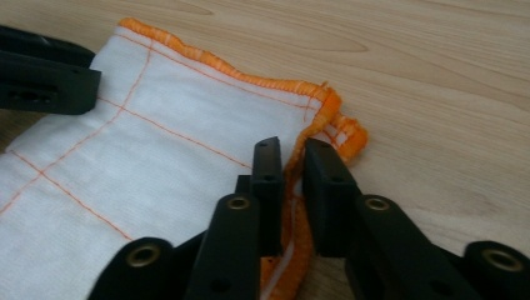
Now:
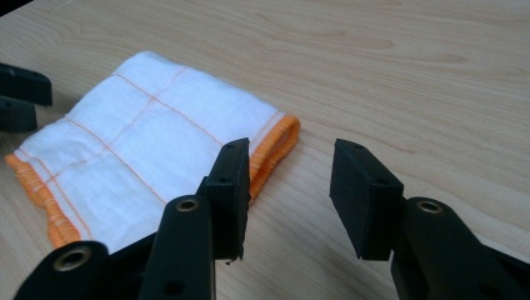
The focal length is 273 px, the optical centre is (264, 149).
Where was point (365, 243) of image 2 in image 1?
on the gripper
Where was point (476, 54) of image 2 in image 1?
[512, 190]
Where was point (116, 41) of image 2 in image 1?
out of view
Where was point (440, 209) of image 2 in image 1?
on the gripper
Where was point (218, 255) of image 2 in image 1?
on the gripper
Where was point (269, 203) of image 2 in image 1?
out of view
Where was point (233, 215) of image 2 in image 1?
on the gripper
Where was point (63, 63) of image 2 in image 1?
out of view
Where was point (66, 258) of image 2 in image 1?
on the gripper
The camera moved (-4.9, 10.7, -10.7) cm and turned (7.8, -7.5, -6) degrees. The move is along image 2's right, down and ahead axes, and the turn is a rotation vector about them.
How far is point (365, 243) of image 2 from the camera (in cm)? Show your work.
Same point in image 1: it moves with the camera, so can't triangulate
Depth ≈ 7.6 cm
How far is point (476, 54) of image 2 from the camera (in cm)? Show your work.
Same point in image 1: (512, 190)
Lens distortion: small
With the camera's turn undone = (512, 190) rotated by (-7.8, 7.5, 6) degrees = (590, 271)
Parallax in y = 271 - 54 = 217 px
Pixels from centre = 271 - 149 = 122 px
Depth = (focal length * move down - pixels from centre * move ahead) / parallax = (273 * 10.7 - 122 * (-10.7)) / 217 = (2921.1 - (-1305.4)) / 217 = 4226.5 / 217 = 19.5 cm
